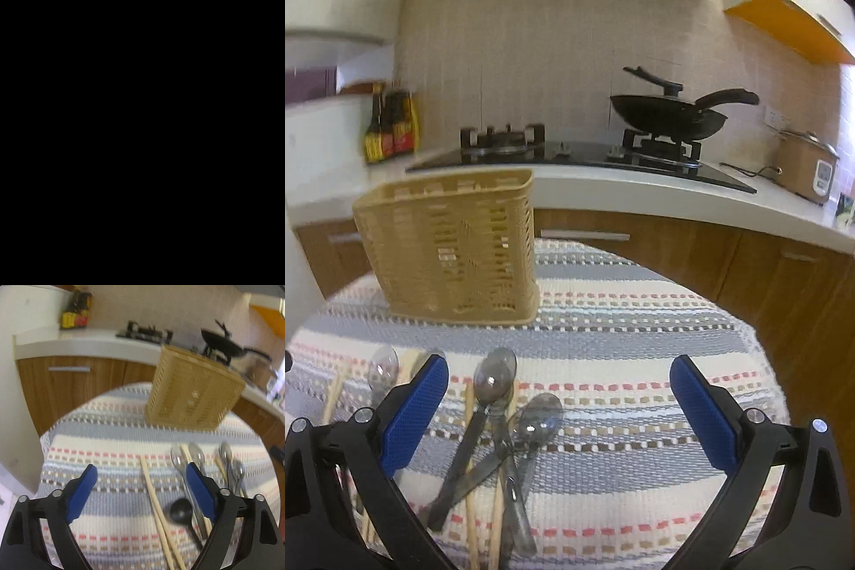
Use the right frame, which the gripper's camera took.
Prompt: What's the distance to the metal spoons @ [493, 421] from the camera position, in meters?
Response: I'd say 0.191 m.

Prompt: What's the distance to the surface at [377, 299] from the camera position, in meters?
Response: I'd say 0.299 m.

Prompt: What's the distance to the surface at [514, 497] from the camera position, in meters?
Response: I'd say 0.141 m.

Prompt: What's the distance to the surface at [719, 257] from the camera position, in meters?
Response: I'd say 0.463 m.

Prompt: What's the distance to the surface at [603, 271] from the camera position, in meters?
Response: I'd say 0.358 m.

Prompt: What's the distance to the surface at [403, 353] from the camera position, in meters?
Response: I'd say 0.235 m.

